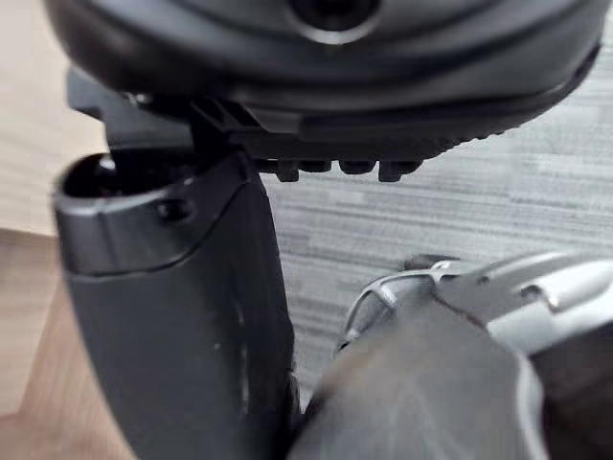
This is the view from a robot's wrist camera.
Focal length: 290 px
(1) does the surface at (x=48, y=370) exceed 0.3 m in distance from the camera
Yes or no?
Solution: Yes
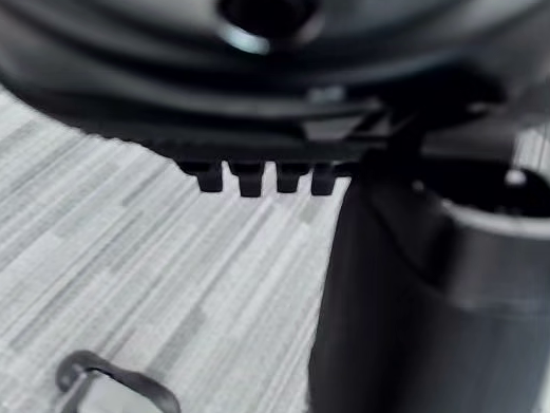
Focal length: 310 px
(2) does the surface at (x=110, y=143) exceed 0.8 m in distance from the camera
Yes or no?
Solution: No
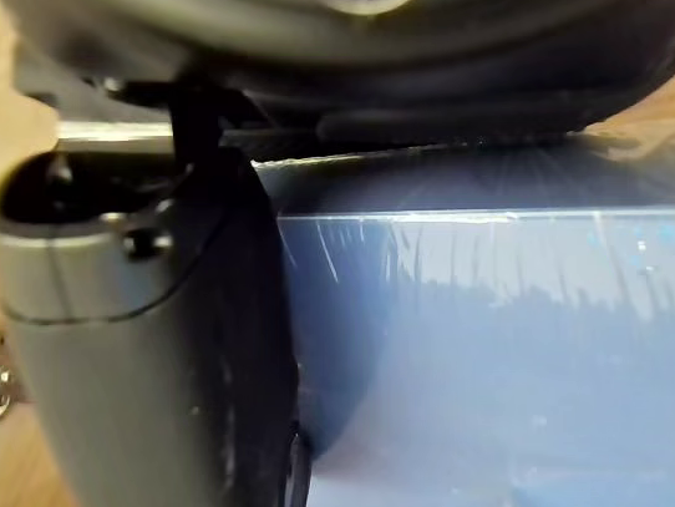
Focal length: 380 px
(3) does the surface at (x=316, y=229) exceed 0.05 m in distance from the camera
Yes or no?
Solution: Yes
